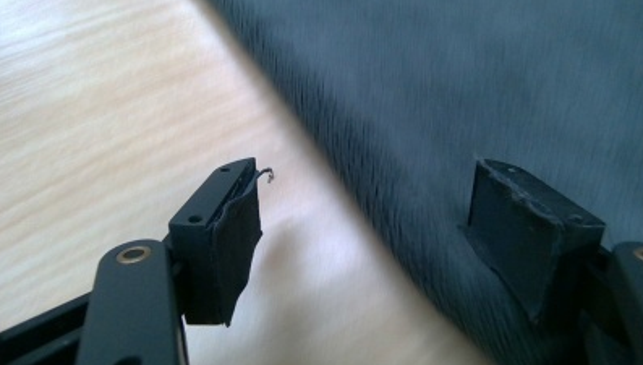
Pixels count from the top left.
### Could you tell me how far apart point 507,36 and point 399,125 really are?
a) 74 millimeters
b) 142 millimeters
a

### Could you tell me how far apart point 279,122 and point 106,231 really are?
a) 220 millimeters
b) 75 millimeters
c) 129 millimeters
b

### Could you tell me how far apart point 533,185 and point 164,91 really are?
a) 147 millimeters
b) 98 millimeters
a

### Compute the depth of point 533,185 in camera coordinates.
a) 79 millimeters
b) 165 millimeters
a

### Tell me which of point 507,36 and point 106,231 is more distant from the lens.
a) point 106,231
b) point 507,36
b

### Would you say point 399,125 lies more than 200 millimeters from where the camera is?
a) Yes
b) No
b

